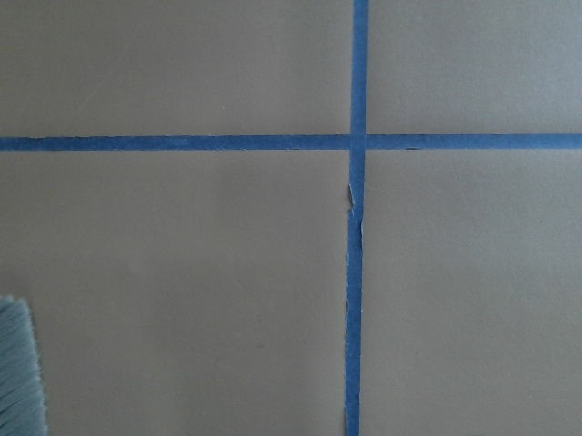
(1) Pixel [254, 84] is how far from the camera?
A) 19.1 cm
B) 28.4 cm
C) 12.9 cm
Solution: B) 28.4 cm
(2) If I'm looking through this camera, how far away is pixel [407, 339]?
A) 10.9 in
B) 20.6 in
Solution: A) 10.9 in
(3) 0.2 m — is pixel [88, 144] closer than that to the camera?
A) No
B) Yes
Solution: A) No
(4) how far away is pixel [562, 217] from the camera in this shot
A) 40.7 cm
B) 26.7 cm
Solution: B) 26.7 cm
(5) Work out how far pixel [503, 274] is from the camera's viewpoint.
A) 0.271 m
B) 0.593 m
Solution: A) 0.271 m
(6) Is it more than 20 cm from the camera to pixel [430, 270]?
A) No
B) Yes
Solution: B) Yes
